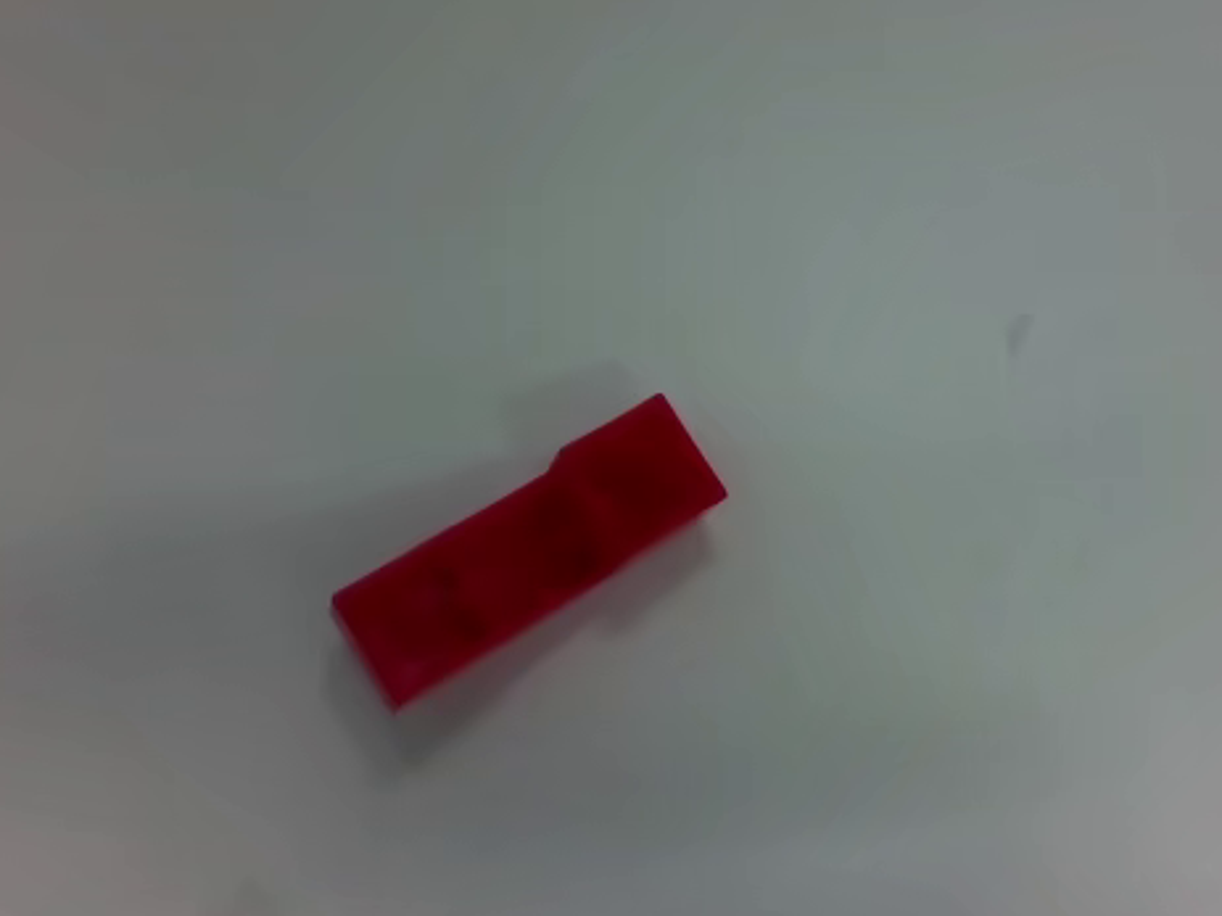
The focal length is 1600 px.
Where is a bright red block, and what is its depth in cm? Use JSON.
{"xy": [632, 481], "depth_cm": 19.8}
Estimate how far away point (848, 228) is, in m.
0.21
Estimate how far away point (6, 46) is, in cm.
21.8
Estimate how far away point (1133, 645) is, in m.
0.20
